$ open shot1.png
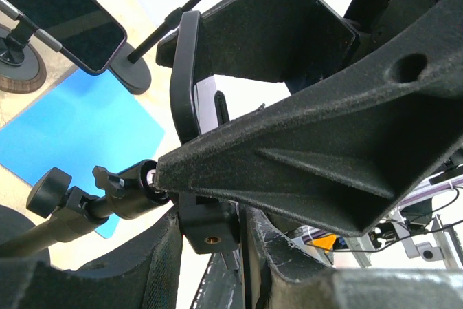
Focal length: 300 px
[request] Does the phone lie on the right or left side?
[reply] left
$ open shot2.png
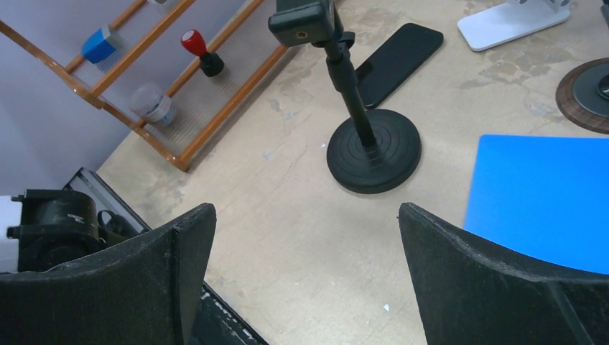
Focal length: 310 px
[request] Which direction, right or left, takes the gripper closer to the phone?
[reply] right
